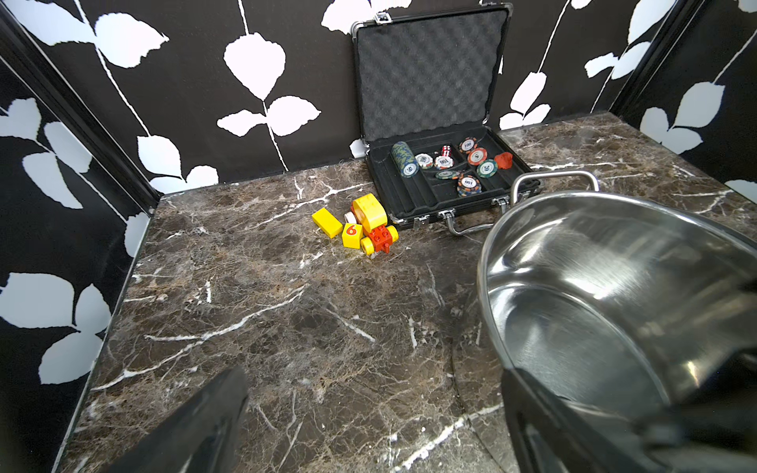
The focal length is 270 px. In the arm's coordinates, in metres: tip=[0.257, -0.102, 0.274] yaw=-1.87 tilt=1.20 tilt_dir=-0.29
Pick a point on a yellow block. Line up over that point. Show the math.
Yellow block: pixel (369, 211)
Going straight down, the gripper lands at: (378, 449)
Gap right in the picture ≈ -0.008 m
Gap up in the picture ≈ 0.275 m
Picture right, in the arm's axes = (cos(yaw), sin(yaw)) = (cos(-1.87), sin(-1.87)) = (-0.295, -0.956)
Picture up, in the arm's axes = (-sin(yaw), cos(yaw)) = (0.956, -0.295)
Move = gap right × picture right + gap up × picture up = -0.008 × (-0.295, -0.956) + 0.275 × (0.956, -0.295) = (0.265, -0.073) m
New position = tip + move = (0.257, -0.102) + (0.265, -0.073) = (0.522, -0.175) m
Distance to move = √(0.265² + (-0.073)²) = 0.275 m
Lined up before moving (within 0.02 m)? 0.275 ≥ 0.02, so no
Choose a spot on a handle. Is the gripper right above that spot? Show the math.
Handle: pixel (587, 174)
Going straight down, the gripper lands at: (378, 449)
Gap right in the picture ≈ 0.243 m
Gap up in the picture ≈ 0.215 m
Picture right, in the arm's axes = (cos(yaw), sin(yaw)) = (cos(-1.87), sin(-1.87)) = (-0.295, -0.956)
Picture up, in the arm's axes = (-sin(yaw), cos(yaw)) = (0.956, -0.295)
Move = gap right × picture right + gap up × picture up = 0.243 × (-0.295, -0.956) + 0.215 × (0.956, -0.295) = (0.134, -0.296) m
New position = tip + move = (0.257, -0.102) + (0.134, -0.296) = (0.391, -0.398) m
Distance to move = √(0.134² + (-0.296)²) = 0.325 m
Lined up (within 0.02 m)? 0.325 ≥ 0.02, so no
